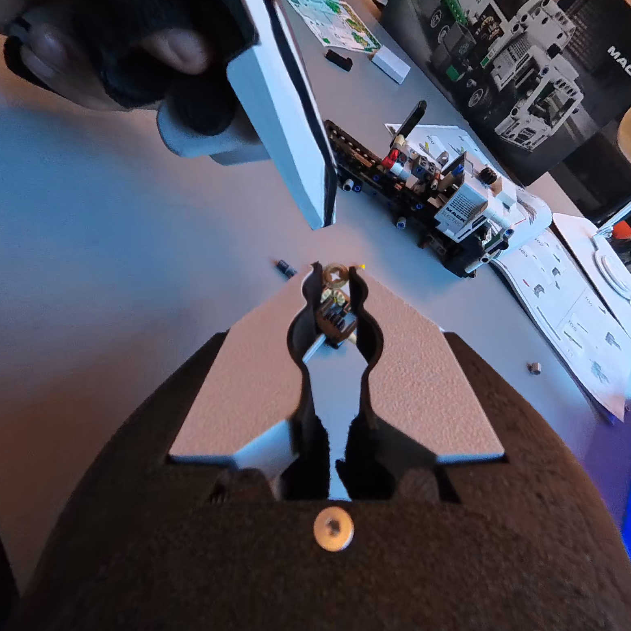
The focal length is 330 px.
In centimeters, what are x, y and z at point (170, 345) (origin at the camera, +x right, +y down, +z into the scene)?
(-6.7, 1.4, 16.0)

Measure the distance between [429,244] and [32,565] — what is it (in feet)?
0.973

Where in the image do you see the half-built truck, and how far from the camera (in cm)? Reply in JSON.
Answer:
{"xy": [447, 196], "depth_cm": 26.1}

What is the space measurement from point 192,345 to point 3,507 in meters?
0.079

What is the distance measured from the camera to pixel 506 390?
0.245ft

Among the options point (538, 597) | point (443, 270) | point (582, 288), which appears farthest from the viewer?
point (582, 288)

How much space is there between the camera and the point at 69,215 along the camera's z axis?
0.545ft

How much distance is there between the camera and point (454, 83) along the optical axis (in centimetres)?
46.8

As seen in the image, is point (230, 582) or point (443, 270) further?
point (443, 270)

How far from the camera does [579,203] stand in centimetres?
113.9

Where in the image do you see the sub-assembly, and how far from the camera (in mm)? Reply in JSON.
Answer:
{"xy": [333, 321], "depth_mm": 194}

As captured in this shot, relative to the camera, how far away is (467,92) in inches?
18.16

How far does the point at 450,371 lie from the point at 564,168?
149.5 cm

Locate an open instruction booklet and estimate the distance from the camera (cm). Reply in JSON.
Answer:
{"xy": [561, 293], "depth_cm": 35.8}

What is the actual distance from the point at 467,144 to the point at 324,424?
446 millimetres

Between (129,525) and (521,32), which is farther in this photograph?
(521,32)

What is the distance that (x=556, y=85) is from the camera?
393 millimetres

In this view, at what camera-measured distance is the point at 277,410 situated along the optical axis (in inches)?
2.90

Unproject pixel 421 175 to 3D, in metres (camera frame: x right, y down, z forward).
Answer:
(0.086, -0.113, 0.253)

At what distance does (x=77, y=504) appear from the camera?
0.061m
